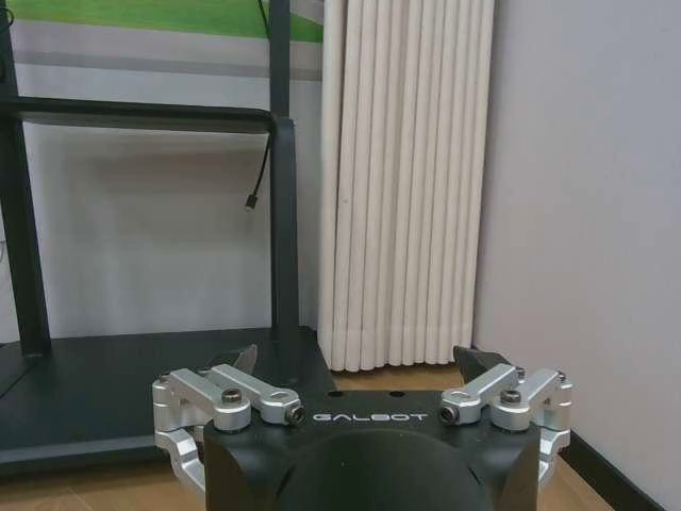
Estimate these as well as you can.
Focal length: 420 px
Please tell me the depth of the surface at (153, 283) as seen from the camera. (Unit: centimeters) 103.2
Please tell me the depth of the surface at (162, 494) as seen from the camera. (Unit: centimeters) 64.5
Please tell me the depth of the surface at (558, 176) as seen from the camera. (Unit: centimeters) 76.3
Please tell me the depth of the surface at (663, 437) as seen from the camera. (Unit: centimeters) 57.7
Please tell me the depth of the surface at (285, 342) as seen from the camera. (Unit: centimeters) 79.2
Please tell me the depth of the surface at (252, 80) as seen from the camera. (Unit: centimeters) 96.7
